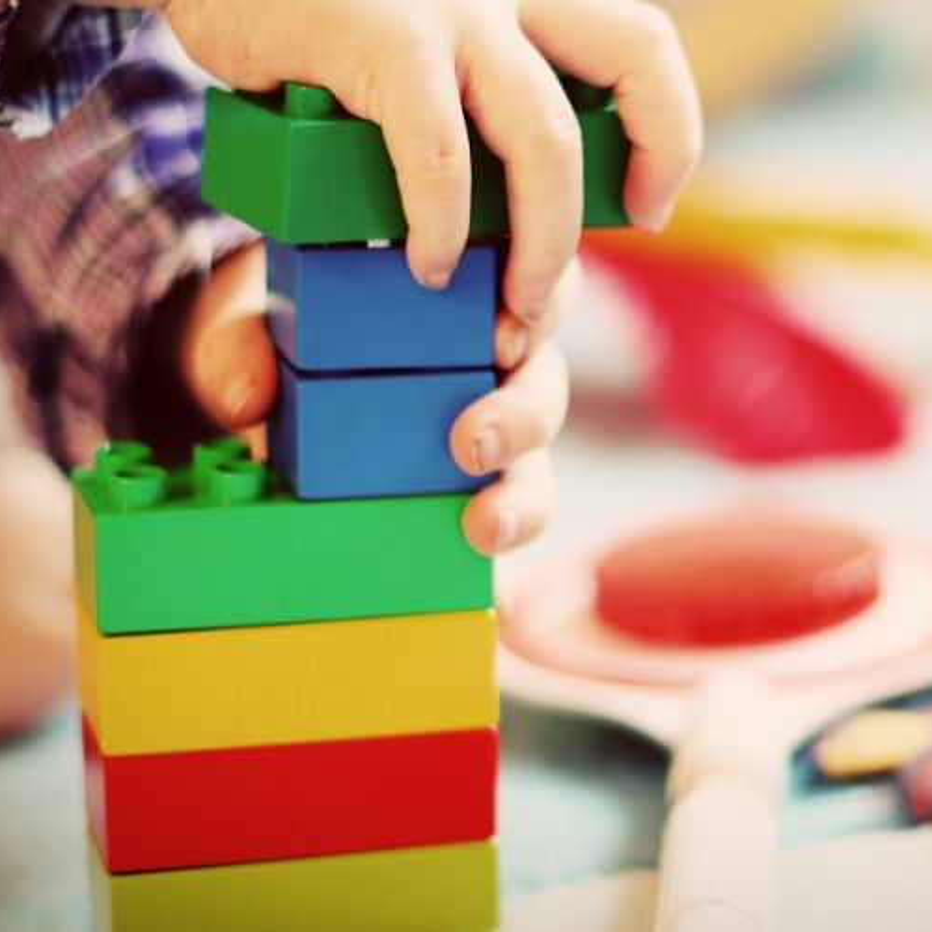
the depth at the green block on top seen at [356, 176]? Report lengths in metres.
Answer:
Maybe 0.354 m.
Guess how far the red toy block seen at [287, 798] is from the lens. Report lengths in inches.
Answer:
About 14.8 in.
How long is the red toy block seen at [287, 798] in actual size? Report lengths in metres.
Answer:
My estimate is 0.062 m.
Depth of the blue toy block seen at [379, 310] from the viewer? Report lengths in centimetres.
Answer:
That's 36.5 cm.
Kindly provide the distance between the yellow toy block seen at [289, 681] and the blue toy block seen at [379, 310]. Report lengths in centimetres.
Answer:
Around 5.9 cm, point to point.
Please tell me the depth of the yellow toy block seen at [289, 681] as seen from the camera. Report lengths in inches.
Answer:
14.7 in.
